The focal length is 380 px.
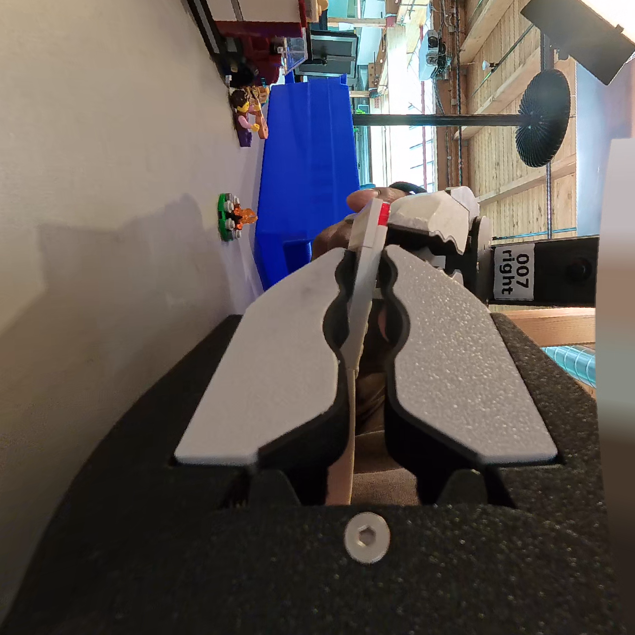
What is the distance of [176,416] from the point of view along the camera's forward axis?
3.00 inches

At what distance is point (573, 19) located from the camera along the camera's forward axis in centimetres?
60.8

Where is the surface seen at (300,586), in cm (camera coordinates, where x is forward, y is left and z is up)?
(4.9, 0.1, -3.2)

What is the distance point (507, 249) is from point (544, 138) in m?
1.651

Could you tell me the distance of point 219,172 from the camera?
253mm

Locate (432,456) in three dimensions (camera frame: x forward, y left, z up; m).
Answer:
(0.069, -0.021, -0.025)

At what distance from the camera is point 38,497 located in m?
0.102

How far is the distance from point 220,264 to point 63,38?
14.9 centimetres

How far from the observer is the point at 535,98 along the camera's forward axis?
1481 millimetres

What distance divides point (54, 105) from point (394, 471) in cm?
29.2

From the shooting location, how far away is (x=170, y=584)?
52mm

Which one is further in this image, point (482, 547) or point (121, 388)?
point (121, 388)

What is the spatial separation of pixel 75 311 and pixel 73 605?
78 mm

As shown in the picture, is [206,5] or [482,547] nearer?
[482,547]

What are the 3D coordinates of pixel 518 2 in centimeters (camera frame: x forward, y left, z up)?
(414.8, -257.0, 404.7)

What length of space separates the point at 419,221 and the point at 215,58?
0.191 m

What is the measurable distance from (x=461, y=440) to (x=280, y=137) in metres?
0.435

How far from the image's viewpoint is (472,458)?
63 millimetres

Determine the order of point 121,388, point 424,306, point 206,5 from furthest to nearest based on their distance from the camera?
point 206,5, point 121,388, point 424,306

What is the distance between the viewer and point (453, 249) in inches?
7.63

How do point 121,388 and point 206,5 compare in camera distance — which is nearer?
point 121,388

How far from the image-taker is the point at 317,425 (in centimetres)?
7.2

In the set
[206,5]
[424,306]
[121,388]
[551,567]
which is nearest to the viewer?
[551,567]
